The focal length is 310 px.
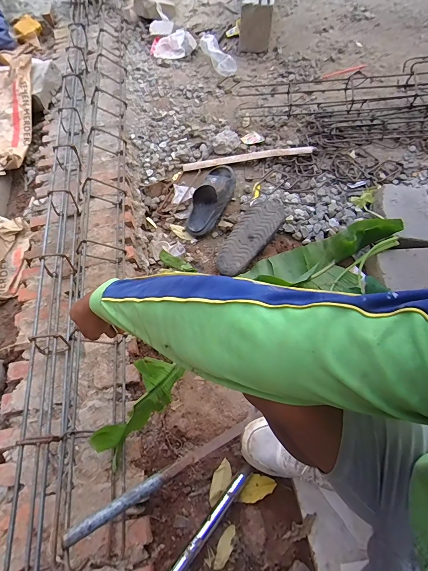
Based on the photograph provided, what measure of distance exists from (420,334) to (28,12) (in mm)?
2189

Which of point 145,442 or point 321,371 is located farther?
point 145,442

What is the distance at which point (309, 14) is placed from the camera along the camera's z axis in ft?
5.383

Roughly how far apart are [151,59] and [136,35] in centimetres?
27.0

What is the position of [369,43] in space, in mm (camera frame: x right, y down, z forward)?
(746, -1157, 1498)

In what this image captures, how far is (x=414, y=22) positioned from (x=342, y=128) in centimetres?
89.2

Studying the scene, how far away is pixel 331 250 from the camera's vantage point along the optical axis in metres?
0.953

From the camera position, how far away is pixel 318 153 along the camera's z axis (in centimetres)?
117.4

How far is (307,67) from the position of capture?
1.471 m

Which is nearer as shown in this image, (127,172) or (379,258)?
(379,258)

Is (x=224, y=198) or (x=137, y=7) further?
(x=137, y=7)

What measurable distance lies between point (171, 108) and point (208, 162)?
0.352 meters

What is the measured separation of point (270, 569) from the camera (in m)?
0.589

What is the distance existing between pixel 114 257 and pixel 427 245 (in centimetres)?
90.4

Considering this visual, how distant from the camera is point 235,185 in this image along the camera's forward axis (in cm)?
111.2

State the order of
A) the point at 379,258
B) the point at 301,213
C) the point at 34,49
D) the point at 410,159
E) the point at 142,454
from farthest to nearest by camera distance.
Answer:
the point at 34,49 → the point at 410,159 → the point at 301,213 → the point at 379,258 → the point at 142,454

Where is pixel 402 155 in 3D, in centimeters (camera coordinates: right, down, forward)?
(69.1, -47.6, 114.5)

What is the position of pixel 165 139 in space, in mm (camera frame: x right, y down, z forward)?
(-191, -573, 1232)

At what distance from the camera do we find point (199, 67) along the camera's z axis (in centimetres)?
145.4

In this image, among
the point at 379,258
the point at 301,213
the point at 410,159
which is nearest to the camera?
the point at 379,258

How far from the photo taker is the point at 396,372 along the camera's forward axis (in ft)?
0.683

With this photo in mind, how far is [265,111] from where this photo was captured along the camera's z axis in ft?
4.362

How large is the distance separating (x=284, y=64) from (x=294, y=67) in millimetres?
50
